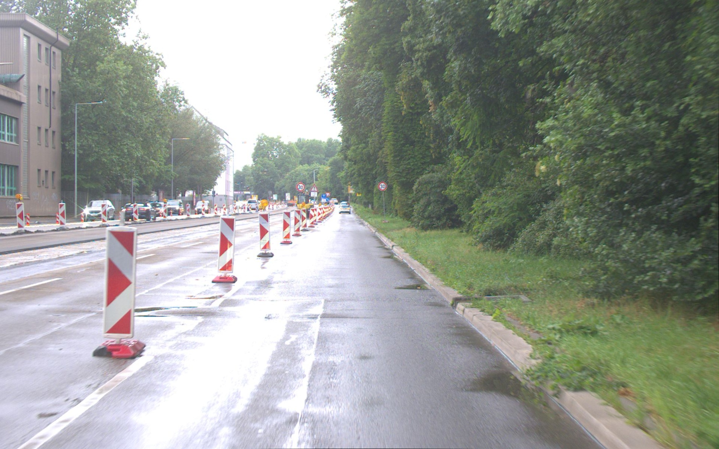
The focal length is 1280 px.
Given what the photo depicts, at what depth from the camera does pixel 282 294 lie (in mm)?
21048

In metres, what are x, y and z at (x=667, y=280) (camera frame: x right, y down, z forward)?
(3.61, 0.70, 14.92)

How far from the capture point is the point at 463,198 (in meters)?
57.6

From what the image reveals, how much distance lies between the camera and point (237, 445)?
8174 mm

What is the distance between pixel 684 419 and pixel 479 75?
859 inches

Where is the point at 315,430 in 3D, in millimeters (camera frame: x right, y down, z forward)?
(-282, 1432, 8786)

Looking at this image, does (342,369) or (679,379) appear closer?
(679,379)

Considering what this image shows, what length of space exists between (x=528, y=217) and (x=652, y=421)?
2332 centimetres

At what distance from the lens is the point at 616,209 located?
17.3 meters

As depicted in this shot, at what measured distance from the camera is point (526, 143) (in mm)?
36946

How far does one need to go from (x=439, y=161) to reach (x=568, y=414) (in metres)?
53.4

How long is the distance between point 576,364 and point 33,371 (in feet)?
15.8

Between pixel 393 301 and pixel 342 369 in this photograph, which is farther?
pixel 393 301

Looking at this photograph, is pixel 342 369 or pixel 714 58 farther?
pixel 714 58

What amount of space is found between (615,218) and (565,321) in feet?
9.70

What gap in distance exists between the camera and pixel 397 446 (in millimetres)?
8275

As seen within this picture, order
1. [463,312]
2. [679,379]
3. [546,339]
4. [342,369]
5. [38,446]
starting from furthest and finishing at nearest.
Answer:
[463,312], [546,339], [342,369], [679,379], [38,446]

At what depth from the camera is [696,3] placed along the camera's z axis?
1548 centimetres

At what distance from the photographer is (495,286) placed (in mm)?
19882

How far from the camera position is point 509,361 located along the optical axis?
12.6m

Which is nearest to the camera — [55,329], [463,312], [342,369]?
[342,369]

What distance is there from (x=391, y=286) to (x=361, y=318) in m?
6.10

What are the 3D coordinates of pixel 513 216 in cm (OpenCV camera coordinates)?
(377, -9, 3085)
